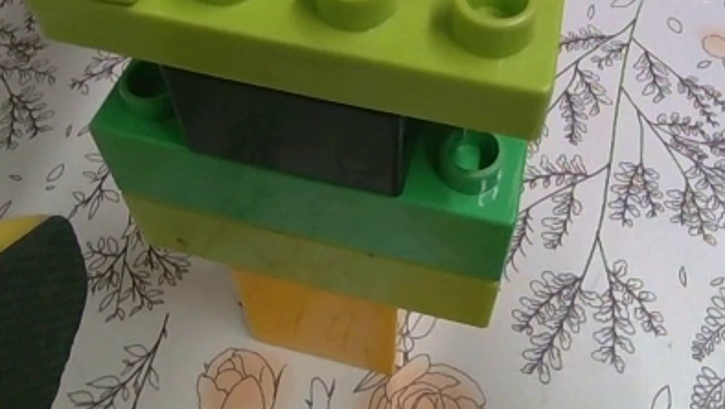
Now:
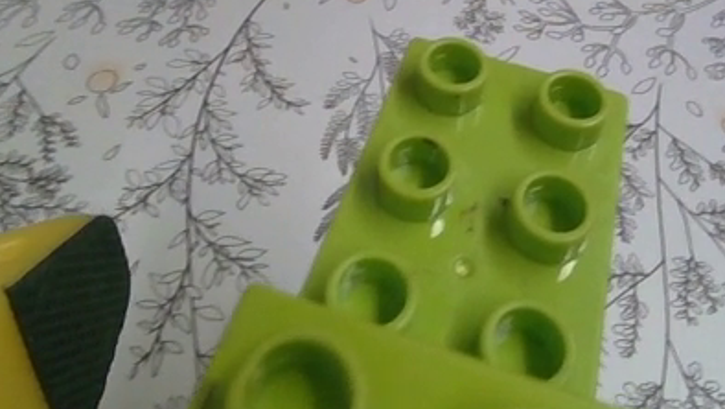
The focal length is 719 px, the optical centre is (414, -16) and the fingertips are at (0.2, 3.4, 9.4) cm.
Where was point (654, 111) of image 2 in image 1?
[630, 25]
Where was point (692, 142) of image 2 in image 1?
[665, 57]
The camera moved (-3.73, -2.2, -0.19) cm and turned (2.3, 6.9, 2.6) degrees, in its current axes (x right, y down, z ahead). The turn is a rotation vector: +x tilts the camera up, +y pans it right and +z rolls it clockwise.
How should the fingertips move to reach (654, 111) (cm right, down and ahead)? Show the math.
In image 1: (630, 25)
Lens distortion: small
With the camera's turn undone = (630, 25) rotated by (-2.3, -6.9, -2.6) degrees = (541, 45)
Parallax in x = 541 - 654 = -113 px
Pixels from centre = 541 - 414 = 127 px
Depth = (focal length × move right - pixels from centre × move ahead) / parallax = (719 × (-3.73) - 127 × (-0.19)) / (-113) = (-2681.87 - (-24.13)) / (-113) = -2657.74 / (-113) = 23.5 cm
Right of the camera = (x - centre x) × depth / focal length = (654 - 414) × 23.5 / 719 = 7.8 cm
Down from the camera = (y - centre y) × depth / focal length = (111 - (-16)) × 23.5 / 719 = 4.2 cm
Offset = (right, down, depth) - fingertips = (7.8, 4.2, 23.5) - (0.2, 3.4, 9.4) = (7.6, 0.8, 14.1) cm
Would closing now pinch that exact spot? no
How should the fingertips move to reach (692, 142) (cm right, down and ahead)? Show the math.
In image 1: (665, 57)
Lens distortion: small
With the camera's turn undone = (665, 57) rotated by (-2.3, -6.9, -2.6) degrees = (576, 74)
Parallax in x = 576 - 692 = -116 px
Pixels from centre = 576 - 414 = 162 px
Depth = (focal length × move right - pixels from centre × move ahead) / parallax = (719 × (-3.73) - 162 × (-0.19)) / (-116) = (-2681.87 - (-30.78)) / (-116) = -2651.09 / (-116) = 22.9 cm
Right of the camera = (x - centre x) × depth / focal length = (692 - 414) × 22.9 / 719 = 8.9 cm
Down from the camera = (y - centre y) × depth / focal length = (142 - (-16)) × 22.9 / 719 = 5.0 cm
Offset = (right, down, depth) - fingertips = (8.9, 5.0, 22.9) - (0.2, 3.4, 9.4) = (8.7, 1.6, 13.5) cm
Would closing now pinch that exact spot? no
